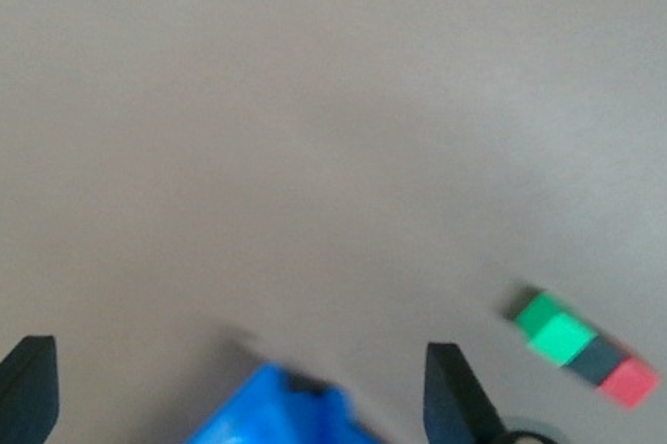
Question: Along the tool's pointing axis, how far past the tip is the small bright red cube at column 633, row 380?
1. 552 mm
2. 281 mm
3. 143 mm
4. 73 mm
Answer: 2. 281 mm

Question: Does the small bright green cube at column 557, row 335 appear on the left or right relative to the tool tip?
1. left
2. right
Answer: 2. right

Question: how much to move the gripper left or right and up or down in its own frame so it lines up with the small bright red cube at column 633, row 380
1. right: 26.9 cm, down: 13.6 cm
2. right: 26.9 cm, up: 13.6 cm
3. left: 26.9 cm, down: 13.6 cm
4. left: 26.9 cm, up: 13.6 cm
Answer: 1. right: 26.9 cm, down: 13.6 cm

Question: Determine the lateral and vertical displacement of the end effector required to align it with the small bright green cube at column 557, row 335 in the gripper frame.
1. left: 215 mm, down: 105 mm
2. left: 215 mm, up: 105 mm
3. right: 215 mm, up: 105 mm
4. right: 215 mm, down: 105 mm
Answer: 4. right: 215 mm, down: 105 mm

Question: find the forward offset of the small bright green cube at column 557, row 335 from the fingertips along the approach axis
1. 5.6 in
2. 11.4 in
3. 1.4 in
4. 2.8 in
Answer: 2. 11.4 in

